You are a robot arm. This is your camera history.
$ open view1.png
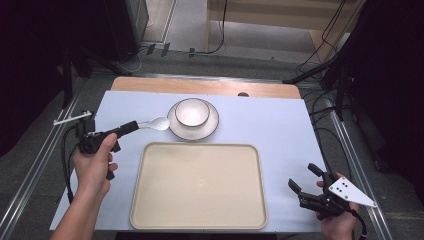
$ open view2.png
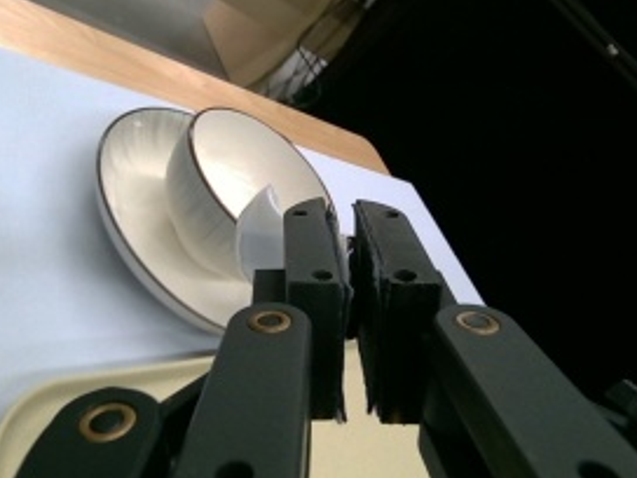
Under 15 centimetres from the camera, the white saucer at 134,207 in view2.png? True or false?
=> false
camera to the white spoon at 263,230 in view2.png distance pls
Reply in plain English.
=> The depth of the white spoon at 263,230 in view2.png is 16.9 centimetres.
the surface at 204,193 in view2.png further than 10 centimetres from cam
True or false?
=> true
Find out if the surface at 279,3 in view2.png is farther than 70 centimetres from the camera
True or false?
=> true
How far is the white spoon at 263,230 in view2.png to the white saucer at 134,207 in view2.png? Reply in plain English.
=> Measured point to point, the white spoon at 263,230 in view2.png and the white saucer at 134,207 in view2.png are 17.2 centimetres apart.
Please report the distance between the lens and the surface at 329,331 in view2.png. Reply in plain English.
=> The distance between the lens and the surface at 329,331 in view2.png is 8.5 centimetres.
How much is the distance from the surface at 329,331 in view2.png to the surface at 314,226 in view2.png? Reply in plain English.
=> The 3D distance between the surface at 329,331 in view2.png and the surface at 314,226 in view2.png comes to 2.8 centimetres.
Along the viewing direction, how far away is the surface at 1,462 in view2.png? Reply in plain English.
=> The distance between the lens and the surface at 1,462 in view2.png is 18.2 centimetres.
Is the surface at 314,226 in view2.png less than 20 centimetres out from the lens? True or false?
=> true
